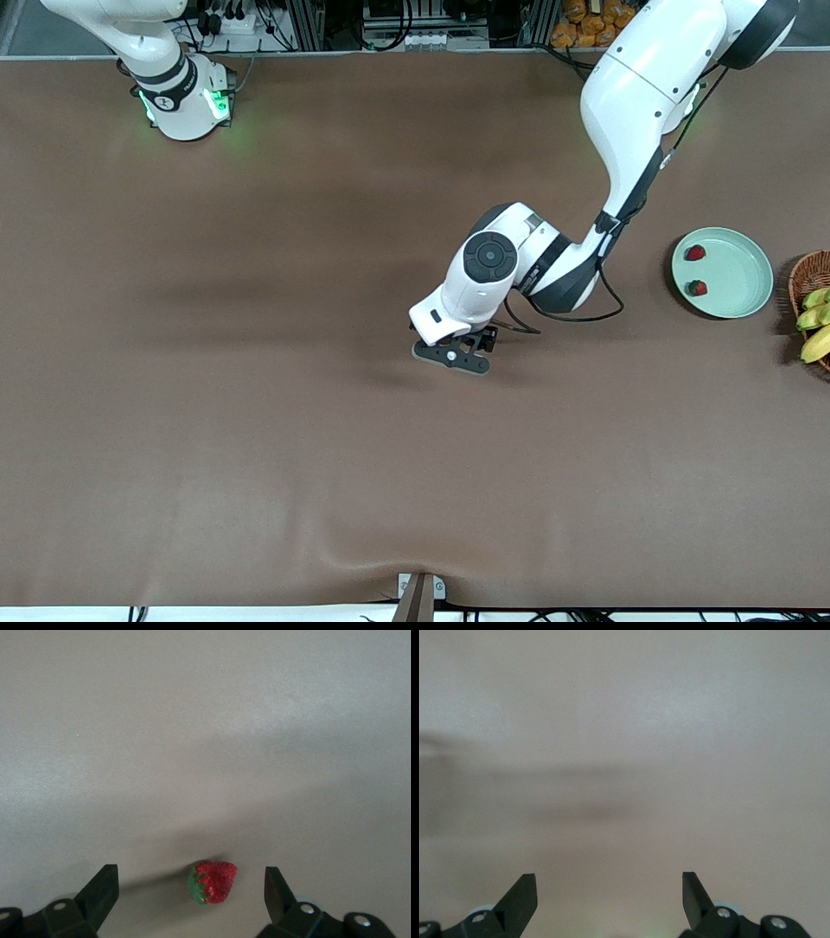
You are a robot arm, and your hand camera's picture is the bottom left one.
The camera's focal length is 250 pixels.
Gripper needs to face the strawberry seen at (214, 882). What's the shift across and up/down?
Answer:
right: 1.5 cm; down: 0.7 cm
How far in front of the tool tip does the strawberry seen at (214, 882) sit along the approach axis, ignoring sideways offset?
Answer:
1.3 cm
